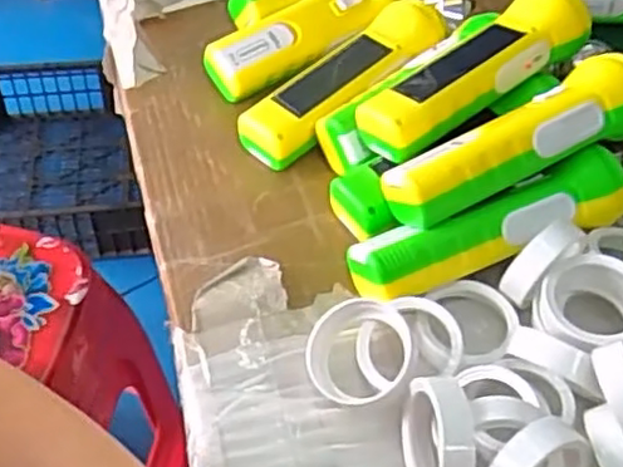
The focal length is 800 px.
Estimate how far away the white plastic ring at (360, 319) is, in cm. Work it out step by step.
Opposite edges: (304, 352), (414, 352)
Actual size ≈ 5.4 cm
Size in pixels = 414 - 304 = 110 px
Depth = focal length · actual size / size in pixels = 800 · 5.4 / 110 = 39.3 cm
